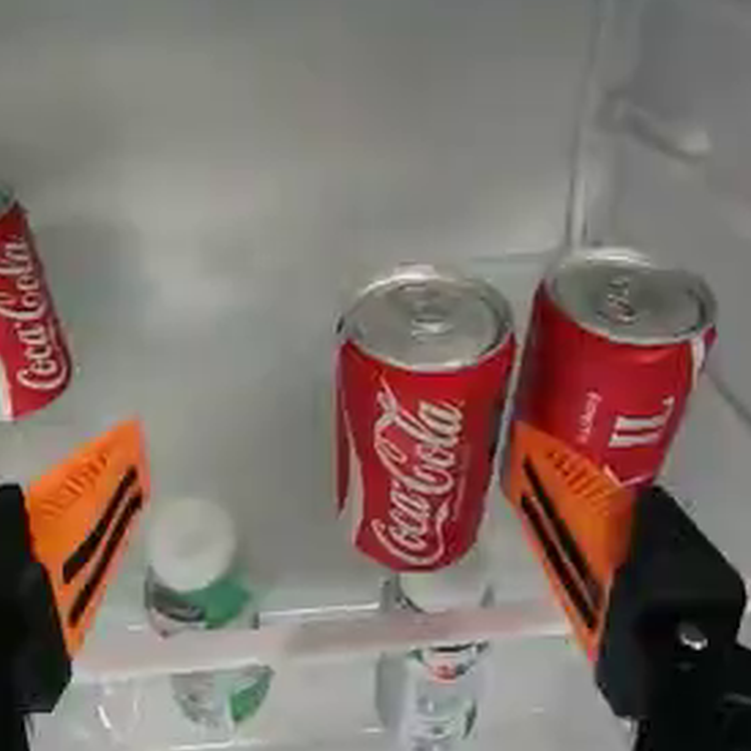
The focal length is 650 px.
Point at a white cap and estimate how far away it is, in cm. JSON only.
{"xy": [189, 542], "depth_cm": 30.4}
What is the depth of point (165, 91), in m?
0.374
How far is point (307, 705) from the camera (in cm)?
38.0
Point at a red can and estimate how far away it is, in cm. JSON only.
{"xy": [419, 424], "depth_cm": 19.9}
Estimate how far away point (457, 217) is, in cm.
43.4
